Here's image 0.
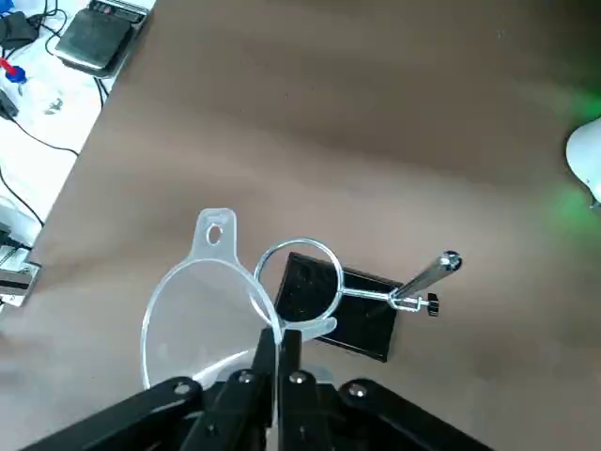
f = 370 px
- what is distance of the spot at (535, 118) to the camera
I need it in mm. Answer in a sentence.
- The spot at (535, 118) sits 702 millimeters from the camera.
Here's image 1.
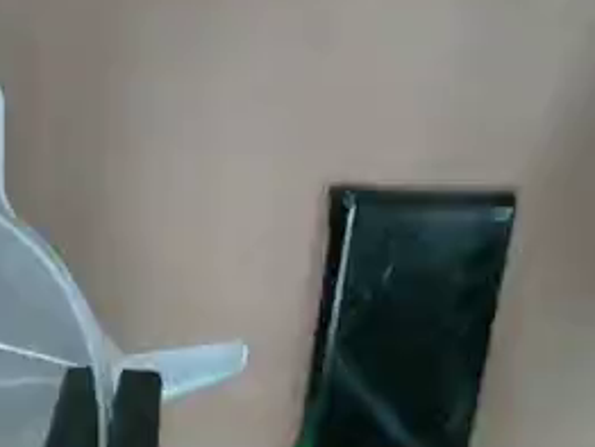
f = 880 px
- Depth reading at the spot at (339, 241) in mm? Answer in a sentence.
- As far as I can tell, the spot at (339, 241) is 578 millimeters from the camera.
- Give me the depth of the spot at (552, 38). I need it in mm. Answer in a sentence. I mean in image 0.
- From the lens, the spot at (552, 38) is about 747 millimeters away.
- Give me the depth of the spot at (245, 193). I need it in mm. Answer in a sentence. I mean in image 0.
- The camera depth at the spot at (245, 193) is 708 millimeters.
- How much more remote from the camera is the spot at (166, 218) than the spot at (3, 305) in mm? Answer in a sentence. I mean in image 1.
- The front-to-back separation from the spot at (3, 305) back to the spot at (166, 218) is 346 millimeters.
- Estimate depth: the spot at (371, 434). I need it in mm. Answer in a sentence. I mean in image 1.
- The image puts the spot at (371, 434) at a depth of 633 millimeters.
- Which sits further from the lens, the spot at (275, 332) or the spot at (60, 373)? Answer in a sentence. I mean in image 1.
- Of the spot at (60, 373) and the spot at (275, 332), the one sitting further away is the spot at (275, 332).
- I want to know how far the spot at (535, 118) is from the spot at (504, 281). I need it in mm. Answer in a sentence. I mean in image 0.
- The spot at (535, 118) and the spot at (504, 281) sit about 331 millimeters from each other.
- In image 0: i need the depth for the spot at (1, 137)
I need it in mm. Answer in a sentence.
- The distance between the lens and the spot at (1, 137) is 793 millimeters.
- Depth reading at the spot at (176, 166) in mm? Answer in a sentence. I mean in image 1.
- The depth of the spot at (176, 166) is 528 millimeters.
